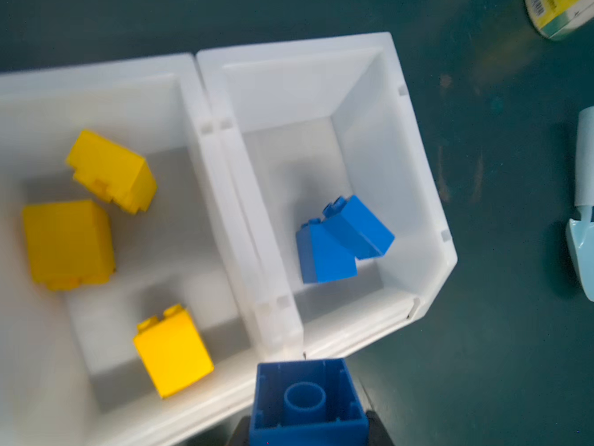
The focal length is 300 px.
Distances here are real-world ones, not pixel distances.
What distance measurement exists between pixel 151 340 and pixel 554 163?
43.2cm

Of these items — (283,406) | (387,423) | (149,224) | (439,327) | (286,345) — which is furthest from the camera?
(439,327)

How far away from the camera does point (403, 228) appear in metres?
0.207

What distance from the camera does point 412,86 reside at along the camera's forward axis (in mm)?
292

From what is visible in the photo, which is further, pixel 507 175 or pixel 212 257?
pixel 507 175

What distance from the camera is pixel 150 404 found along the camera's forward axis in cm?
18.0

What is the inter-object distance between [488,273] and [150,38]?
0.348 m

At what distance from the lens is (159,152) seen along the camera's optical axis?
0.216 metres

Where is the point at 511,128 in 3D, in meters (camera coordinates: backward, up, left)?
(-0.324, 0.094, -0.233)

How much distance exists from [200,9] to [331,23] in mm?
109

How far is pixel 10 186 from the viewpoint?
0.580 feet

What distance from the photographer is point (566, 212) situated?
333mm

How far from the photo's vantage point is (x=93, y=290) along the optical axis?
0.634 ft

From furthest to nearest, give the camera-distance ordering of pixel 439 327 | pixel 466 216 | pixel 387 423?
1. pixel 466 216
2. pixel 439 327
3. pixel 387 423

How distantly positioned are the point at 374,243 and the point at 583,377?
33.2 cm

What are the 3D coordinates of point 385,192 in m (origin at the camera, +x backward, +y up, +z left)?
(-0.213, 0.019, -0.064)

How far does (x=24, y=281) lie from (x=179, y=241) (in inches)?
3.22

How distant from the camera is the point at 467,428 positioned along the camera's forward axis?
0.852ft

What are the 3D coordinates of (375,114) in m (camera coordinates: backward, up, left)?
(-0.204, 0.066, -0.053)

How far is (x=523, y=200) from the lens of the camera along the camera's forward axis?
316mm

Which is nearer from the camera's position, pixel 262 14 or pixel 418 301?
pixel 418 301

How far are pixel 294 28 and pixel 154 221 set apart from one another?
7.35 inches

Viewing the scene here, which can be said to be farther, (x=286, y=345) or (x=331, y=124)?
(x=331, y=124)
